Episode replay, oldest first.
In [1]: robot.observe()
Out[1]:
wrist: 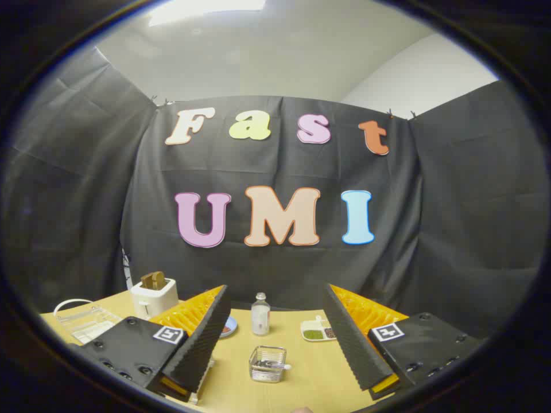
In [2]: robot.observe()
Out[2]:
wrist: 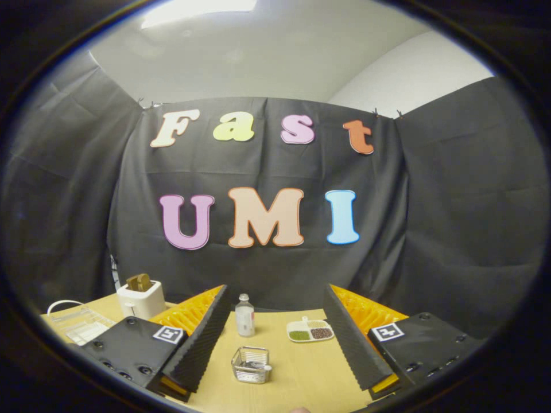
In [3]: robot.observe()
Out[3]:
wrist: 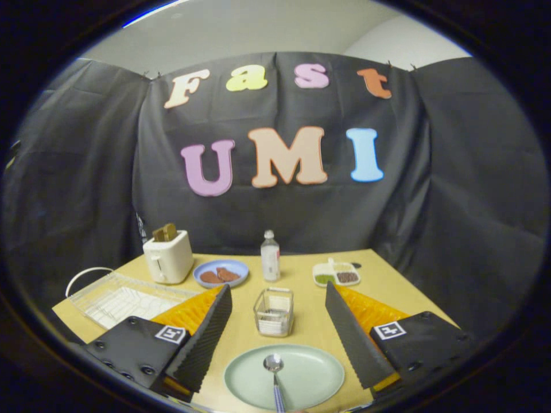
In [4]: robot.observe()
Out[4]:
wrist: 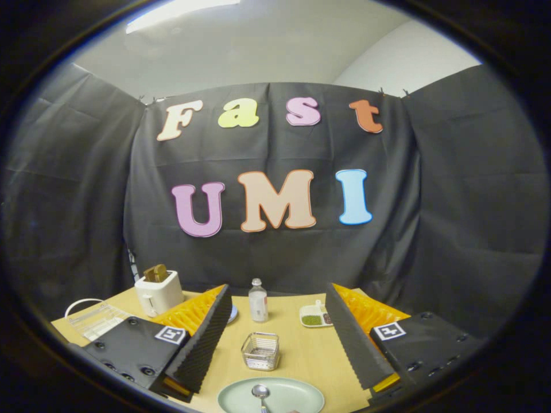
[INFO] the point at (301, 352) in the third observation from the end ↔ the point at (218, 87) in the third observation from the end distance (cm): 303.1
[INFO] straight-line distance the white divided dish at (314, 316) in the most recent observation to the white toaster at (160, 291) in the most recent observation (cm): 54.4
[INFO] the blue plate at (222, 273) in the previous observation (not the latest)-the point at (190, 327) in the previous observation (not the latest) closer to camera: point at (190, 327) in the previous observation (not the latest)
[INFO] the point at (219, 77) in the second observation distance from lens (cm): 185.4
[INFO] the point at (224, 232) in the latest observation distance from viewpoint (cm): 87.7
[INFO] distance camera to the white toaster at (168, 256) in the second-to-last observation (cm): 53.6
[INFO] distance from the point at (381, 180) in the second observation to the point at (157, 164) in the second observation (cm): 129.7
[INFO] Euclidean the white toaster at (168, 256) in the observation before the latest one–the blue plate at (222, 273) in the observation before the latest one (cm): 20.2
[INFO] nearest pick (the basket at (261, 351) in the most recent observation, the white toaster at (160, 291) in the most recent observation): basket
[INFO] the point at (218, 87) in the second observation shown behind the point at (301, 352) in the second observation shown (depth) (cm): 163.9
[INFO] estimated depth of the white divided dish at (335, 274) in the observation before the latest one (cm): 58.4
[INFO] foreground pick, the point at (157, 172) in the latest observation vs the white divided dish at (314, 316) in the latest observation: white divided dish at (314, 316) in the latest observation
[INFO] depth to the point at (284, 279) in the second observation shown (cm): 81.5
